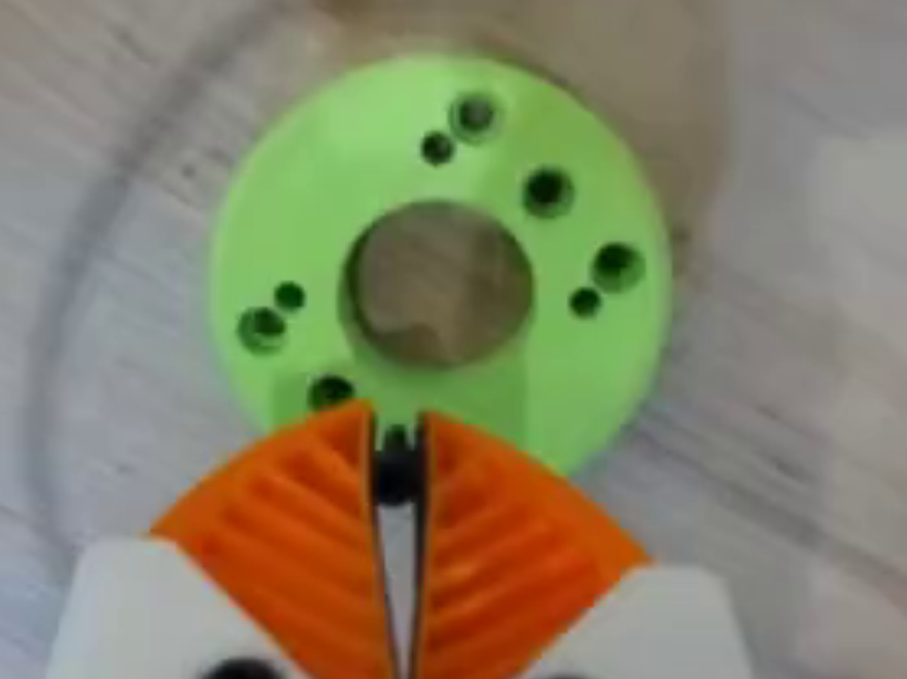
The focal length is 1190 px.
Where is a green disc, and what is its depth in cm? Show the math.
Position in the image: (458, 132)
Edge pixels: (219, 220), (671, 285)
Size in the image = √((671 − 219)² + (285 − 220)²) = 457 px
True size ≈ 8.8 cm
Depth = focal length × true size / size in the image = 1190 × 8.8 / 457 = 22.9 cm
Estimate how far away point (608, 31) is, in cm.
23.5
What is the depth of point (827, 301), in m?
0.248
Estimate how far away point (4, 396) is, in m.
0.266
